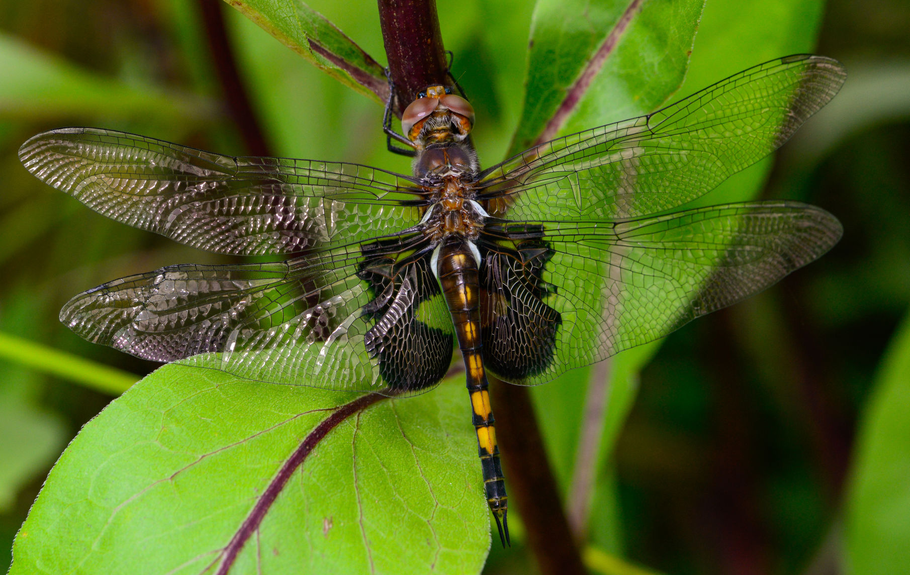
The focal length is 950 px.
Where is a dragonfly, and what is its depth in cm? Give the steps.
Location: (446, 246)
Opposite edges: (64, 309), (828, 214)
Apparent size = √((828 - 64)² + (309 - 214)²) = 770 px
Real size ≈ 9.2 cm
Depth = focal length × real size / apparent size = 950 × 9.2 / 770 = 11.4 cm
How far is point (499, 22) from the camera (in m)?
0.132
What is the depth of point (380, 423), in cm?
9.8
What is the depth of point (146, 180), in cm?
11.3
